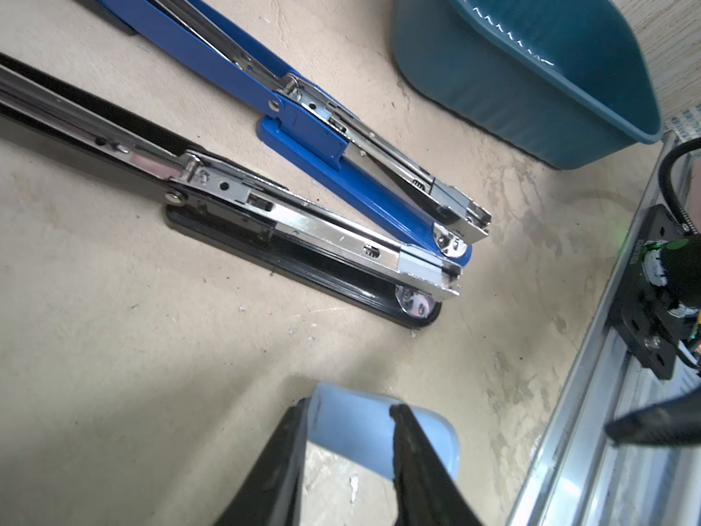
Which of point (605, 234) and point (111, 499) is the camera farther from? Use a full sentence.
Of point (605, 234) and point (111, 499), the camera is farther from point (605, 234).

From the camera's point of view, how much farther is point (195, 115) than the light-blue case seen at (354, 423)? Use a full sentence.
Along the optical axis, point (195, 115) is offset behind the light-blue case seen at (354, 423) by 4.2 centimeters.

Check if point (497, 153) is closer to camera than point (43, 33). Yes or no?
no

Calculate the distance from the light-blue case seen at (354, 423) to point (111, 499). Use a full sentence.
From the light-blue case seen at (354, 423) to point (111, 499) it is 9.0 centimeters.

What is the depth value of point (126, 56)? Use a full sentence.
Point (126, 56) is at a depth of 14.6 centimeters.

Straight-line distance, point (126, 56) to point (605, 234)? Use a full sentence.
Measured in 3D, the distance from point (126, 56) to point (605, 234) is 40.1 centimeters.

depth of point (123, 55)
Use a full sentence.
Along the camera's viewing axis, point (123, 55) is 14.6 centimeters out.

